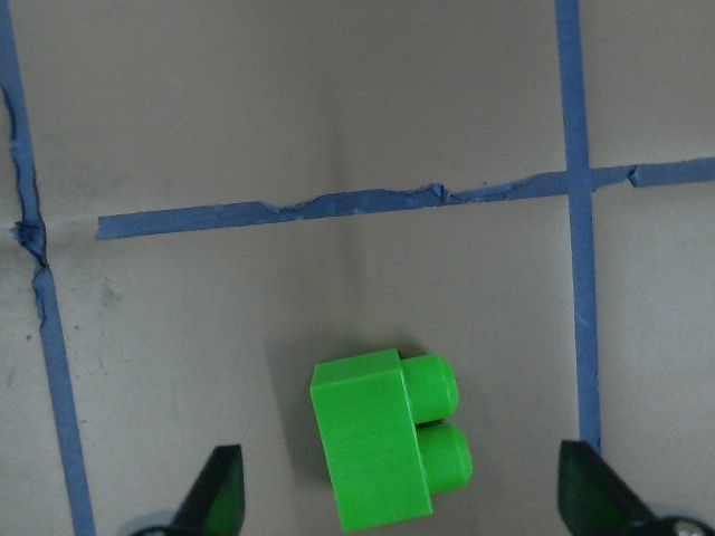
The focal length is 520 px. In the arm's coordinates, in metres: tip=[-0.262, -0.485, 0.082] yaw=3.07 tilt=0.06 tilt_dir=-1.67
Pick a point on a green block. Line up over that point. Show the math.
Green block: at (388, 463)
Spot straight below the gripper: (390, 407)
Error right in the picture ≈ -0.001 m
Error up in the picture ≈ -0.023 m
Picture right, in the arm's axes = (cos(yaw), sin(yaw)) = (cos(3.07), sin(3.07)) = (-0.997, 0.072)
Picture up, in the arm's axes = (-sin(yaw), cos(yaw)) = (-0.072, -0.997)
Move = error right · picture right + error up · picture up = -0.001 · (-0.997, 0.072) + (-0.023) · (-0.072, -0.997) = (0.003, 0.023) m
Goal = tip + move = (-0.262, -0.485) + (0.003, 0.023) = (-0.259, -0.462) m
Length of the move = √(0.003² + 0.023²) = 0.023 m
Already lined up (within 0.02 m)? 0.023 ≥ 0.02, so no
